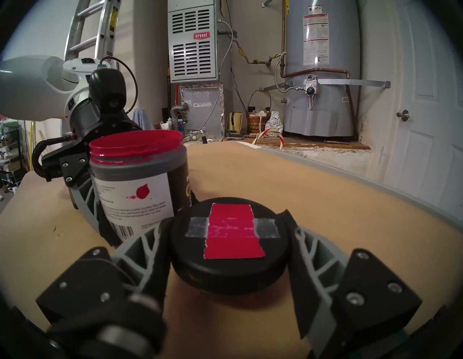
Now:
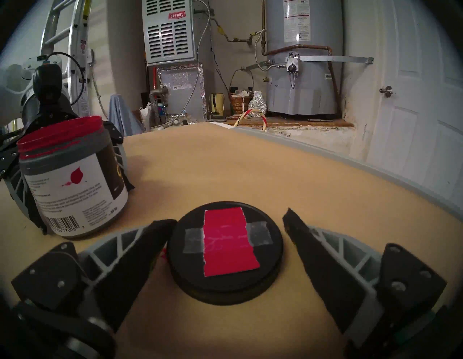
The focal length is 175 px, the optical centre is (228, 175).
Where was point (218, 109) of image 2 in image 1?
[236, 128]
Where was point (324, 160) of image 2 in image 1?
[355, 184]
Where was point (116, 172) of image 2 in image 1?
moved
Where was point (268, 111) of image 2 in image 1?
[284, 131]
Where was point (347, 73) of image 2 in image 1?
[364, 97]
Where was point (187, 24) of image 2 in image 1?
[211, 44]
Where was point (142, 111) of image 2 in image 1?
[162, 125]
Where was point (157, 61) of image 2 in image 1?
[181, 79]
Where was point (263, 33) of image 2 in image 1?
[282, 56]
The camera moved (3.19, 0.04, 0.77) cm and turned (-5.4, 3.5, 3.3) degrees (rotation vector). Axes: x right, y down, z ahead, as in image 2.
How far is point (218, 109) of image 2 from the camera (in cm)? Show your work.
Match in image 1: (236, 128)
Lens distortion: small
With the camera's turn undone = (236, 128) rotated by (5.4, -3.5, -3.3) degrees = (222, 110)
Parallax in x = 222 - 218 = 4 px, too small to triangulate
Depth ~ 144.9 cm
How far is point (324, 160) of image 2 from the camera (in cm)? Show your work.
Match in image 1: (355, 184)
Lens distortion: too large to triangulate
Depth ~ 22.1 cm
